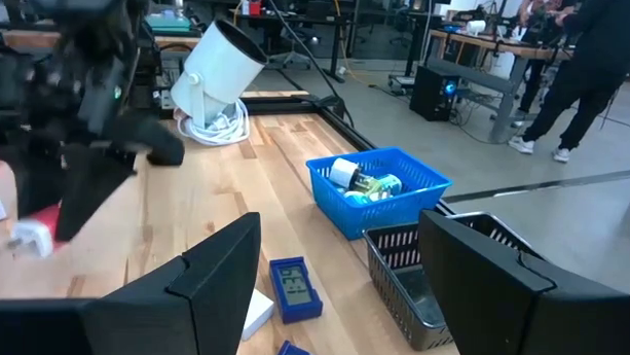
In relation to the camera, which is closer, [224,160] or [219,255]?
[219,255]

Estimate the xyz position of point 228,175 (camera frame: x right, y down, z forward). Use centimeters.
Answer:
(-12.9, -0.3, 50.1)

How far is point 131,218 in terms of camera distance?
393 mm

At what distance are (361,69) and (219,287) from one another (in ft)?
16.438

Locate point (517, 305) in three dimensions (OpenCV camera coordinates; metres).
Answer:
(0.038, 0.024, 0.062)

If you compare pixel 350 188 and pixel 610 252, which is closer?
pixel 350 188

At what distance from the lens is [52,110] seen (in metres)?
0.261

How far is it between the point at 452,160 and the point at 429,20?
1.670 meters

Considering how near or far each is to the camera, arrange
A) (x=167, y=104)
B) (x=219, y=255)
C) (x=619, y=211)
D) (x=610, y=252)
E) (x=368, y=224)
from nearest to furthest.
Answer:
(x=219, y=255)
(x=368, y=224)
(x=167, y=104)
(x=610, y=252)
(x=619, y=211)

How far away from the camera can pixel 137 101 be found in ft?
2.084

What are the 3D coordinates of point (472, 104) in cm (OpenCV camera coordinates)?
(199.6, -92.7, 422.3)

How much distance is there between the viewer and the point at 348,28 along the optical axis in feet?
13.946

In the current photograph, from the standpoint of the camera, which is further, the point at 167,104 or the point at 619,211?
the point at 619,211

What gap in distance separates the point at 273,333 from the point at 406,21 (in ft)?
15.441

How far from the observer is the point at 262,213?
1.387 ft

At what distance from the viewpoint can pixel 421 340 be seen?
0.256 metres

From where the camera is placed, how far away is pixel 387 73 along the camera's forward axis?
476.3cm

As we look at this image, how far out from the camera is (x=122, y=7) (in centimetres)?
26.4

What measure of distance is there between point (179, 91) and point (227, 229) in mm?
561

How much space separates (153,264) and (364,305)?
21.0 cm

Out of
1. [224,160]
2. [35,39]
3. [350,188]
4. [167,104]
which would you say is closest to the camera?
[350,188]

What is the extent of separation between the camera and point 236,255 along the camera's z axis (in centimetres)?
8.3

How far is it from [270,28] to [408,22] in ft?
5.816
